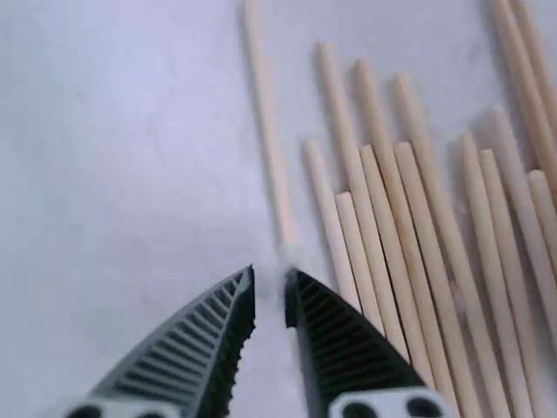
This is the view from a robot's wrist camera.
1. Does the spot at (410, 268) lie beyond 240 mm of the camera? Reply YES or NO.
NO.
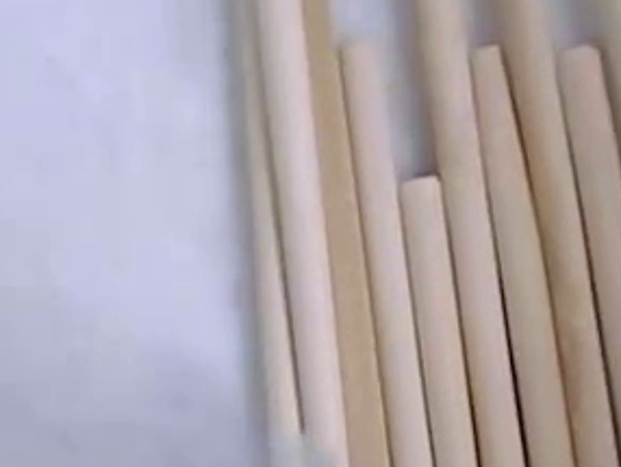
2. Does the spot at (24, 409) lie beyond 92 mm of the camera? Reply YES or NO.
YES.
